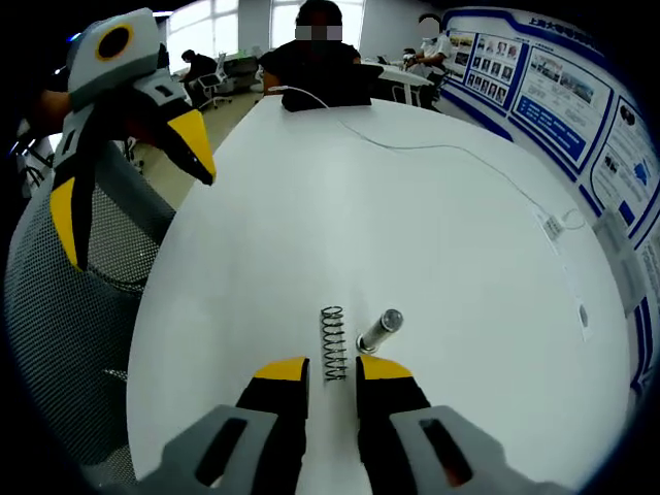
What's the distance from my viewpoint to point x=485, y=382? approx. 126 millimeters
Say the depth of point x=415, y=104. approx. 1756 millimeters
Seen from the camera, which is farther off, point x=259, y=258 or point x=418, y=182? point x=418, y=182
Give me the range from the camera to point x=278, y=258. approx. 182 millimeters
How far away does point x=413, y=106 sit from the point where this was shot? approx. 527 millimeters
